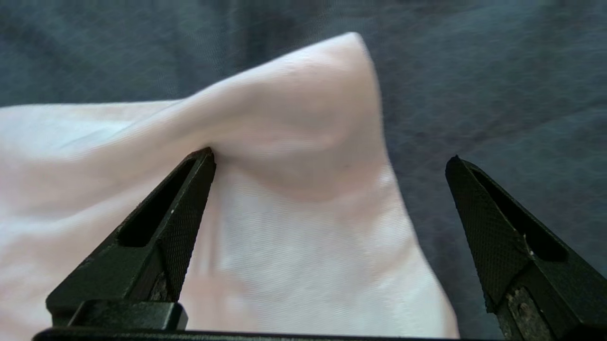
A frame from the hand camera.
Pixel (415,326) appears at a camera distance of 0.124 m.
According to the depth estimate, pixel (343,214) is 0.130 m from the camera.
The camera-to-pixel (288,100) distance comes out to 0.108 m.
